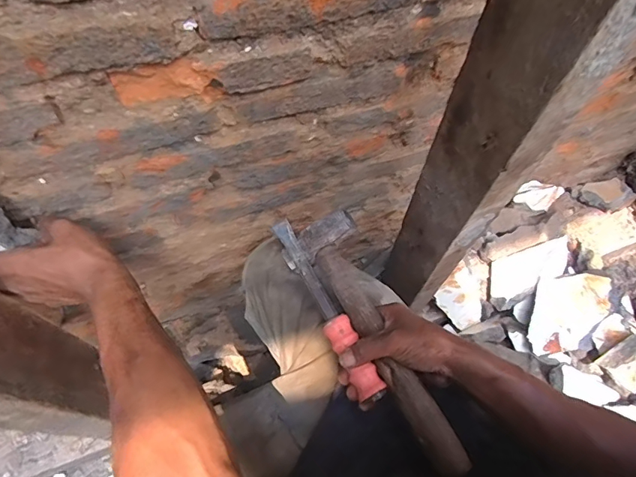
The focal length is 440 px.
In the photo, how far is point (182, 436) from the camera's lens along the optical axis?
34.9 centimetres

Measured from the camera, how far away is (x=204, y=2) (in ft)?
1.114

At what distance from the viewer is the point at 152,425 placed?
13.83 inches

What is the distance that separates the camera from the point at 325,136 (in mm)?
548

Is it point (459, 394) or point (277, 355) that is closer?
point (459, 394)

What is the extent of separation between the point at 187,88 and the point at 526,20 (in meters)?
0.298

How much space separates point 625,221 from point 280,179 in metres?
0.891

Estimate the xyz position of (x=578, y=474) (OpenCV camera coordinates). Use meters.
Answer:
(0.249, 0.224, 0.424)

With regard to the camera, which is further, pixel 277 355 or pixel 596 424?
pixel 277 355

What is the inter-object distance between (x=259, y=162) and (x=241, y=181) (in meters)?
0.046

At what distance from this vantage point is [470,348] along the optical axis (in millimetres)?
465

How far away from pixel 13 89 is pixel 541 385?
1.777ft

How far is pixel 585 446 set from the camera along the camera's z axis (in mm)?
422

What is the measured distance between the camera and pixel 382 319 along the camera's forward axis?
0.503 meters

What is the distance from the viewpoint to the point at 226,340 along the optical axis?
81.2 centimetres

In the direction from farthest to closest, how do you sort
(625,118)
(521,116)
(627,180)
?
(627,180)
(625,118)
(521,116)

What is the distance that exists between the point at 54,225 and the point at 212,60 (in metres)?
0.235

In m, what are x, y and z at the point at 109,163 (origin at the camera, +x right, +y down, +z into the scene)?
(-0.217, -0.079, 0.475)

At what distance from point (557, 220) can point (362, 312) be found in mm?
619

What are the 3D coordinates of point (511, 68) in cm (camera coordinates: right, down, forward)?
(14.1, -12.4, 30.7)

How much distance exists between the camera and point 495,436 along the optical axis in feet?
1.512

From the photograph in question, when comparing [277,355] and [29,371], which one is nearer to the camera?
[29,371]

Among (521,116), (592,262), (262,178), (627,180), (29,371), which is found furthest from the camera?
(627,180)
